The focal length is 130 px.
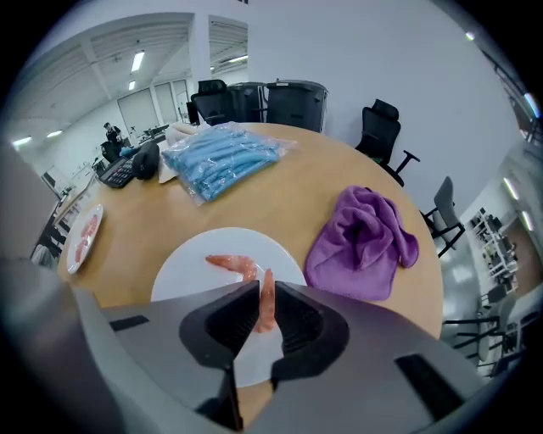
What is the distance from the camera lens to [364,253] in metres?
0.121

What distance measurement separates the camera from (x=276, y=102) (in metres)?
1.054

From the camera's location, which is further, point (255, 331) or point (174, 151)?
point (174, 151)

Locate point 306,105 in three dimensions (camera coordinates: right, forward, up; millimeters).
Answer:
(363, 951, 1082)

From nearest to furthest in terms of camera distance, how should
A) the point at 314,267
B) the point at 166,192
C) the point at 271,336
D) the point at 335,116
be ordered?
the point at 271,336 < the point at 314,267 < the point at 166,192 < the point at 335,116

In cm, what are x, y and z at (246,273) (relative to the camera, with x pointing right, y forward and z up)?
(-2.2, 12.2, -5.4)

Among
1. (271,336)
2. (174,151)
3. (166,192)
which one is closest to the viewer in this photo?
(271,336)

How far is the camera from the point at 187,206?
18.3 cm

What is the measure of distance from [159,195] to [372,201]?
0.361m

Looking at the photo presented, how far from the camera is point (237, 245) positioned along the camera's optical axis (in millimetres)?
138

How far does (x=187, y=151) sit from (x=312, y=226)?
0.277 metres

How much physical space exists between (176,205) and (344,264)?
25.5cm

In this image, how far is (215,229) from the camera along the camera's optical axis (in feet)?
0.481

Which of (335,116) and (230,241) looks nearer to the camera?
(230,241)

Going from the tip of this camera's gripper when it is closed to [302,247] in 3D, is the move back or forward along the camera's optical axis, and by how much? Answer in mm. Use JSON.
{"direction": "forward", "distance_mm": 43}

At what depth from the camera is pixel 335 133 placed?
4.660ft

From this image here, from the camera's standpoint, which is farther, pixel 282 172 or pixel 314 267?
pixel 282 172

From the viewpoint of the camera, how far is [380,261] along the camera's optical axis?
12.5cm

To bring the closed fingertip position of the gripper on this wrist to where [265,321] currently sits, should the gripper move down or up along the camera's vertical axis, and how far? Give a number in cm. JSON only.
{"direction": "down", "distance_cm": 4.1}

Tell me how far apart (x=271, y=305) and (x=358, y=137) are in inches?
78.07

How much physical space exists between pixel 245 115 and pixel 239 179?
1.712 m

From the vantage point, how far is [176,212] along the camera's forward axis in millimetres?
176

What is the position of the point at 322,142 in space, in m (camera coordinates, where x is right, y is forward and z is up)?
(0.193, 0.395, 0.273)

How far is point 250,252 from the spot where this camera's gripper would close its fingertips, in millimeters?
35

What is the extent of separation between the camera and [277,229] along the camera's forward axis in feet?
0.538

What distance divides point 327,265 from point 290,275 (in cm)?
4.5

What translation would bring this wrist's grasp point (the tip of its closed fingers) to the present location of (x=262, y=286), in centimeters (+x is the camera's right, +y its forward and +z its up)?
(0.1, 1.1, -1.2)
